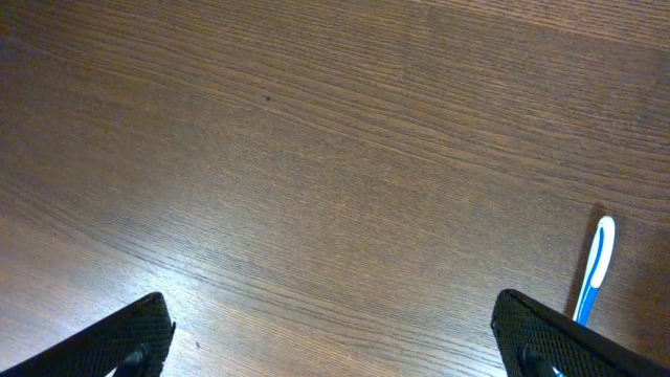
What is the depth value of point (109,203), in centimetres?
32.2 cm.
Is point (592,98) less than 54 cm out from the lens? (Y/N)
Y.
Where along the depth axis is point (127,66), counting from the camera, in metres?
0.296 m.
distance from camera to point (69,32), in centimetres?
30.4 cm.
